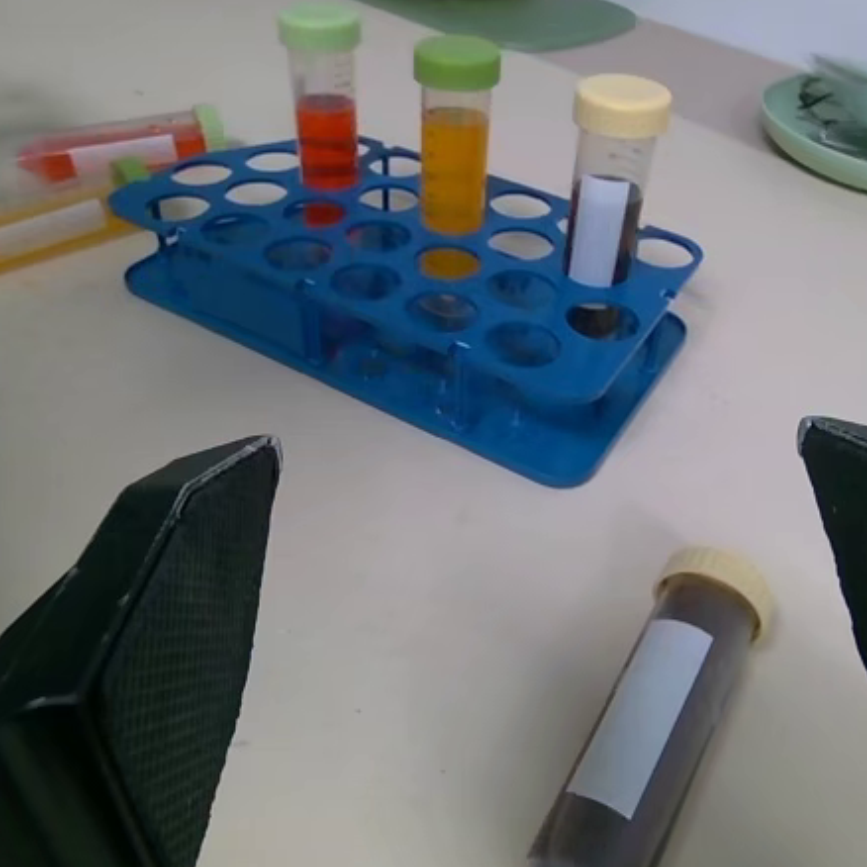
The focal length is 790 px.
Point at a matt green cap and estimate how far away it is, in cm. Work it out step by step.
Pixel: (462, 64)
Edge pixels: (414, 63), (499, 63)
Size in pixels = 499 - 414 = 85 px
Physical size: about 3.4 cm
Depth = focal length * physical size / size in pixels = 790 * 3.4 / 85 = 31.6 cm
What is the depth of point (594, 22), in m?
0.74
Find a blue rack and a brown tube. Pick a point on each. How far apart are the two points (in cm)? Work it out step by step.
Blue rack: at (311, 278), depth: about 30.5 cm
Brown tube: at (610, 820), depth: about 17.9 cm
Offset across the image: about 17.1 cm
Depth offset = 30.5 - 17.9 = 12.6 cm
Total distance = sqrt(offset across the image^2 + depth offset^2) = sqrt(17.1^2 + 12.6^2) = 21.2 cm
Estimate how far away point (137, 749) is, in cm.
6.2
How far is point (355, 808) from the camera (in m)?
0.20
